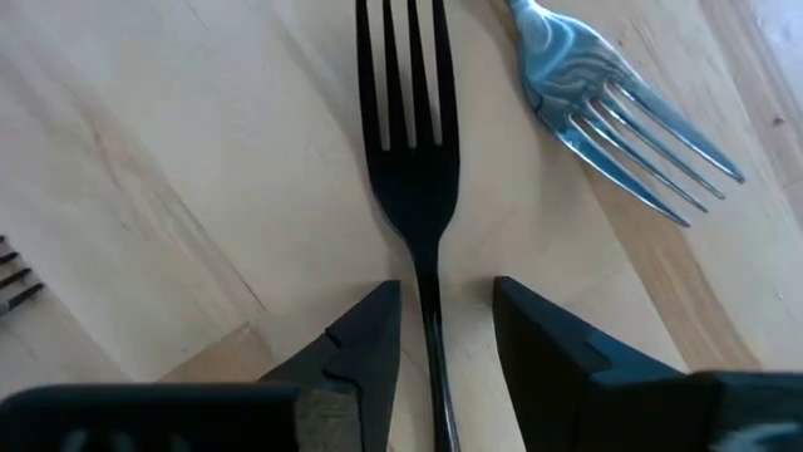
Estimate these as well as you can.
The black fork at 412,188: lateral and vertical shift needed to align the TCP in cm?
Left: 1.0 centimetres, up: 2.8 centimetres
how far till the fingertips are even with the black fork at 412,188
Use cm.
0.7 centimetres
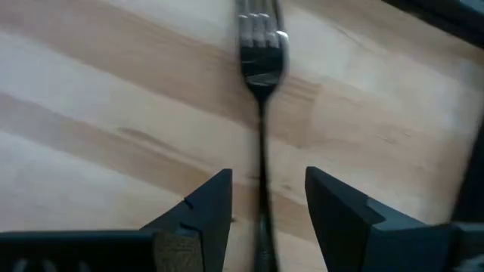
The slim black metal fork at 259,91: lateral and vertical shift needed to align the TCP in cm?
Left: 0.4 centimetres, up: 3.2 centimetres
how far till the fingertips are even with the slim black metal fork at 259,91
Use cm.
3.6 centimetres
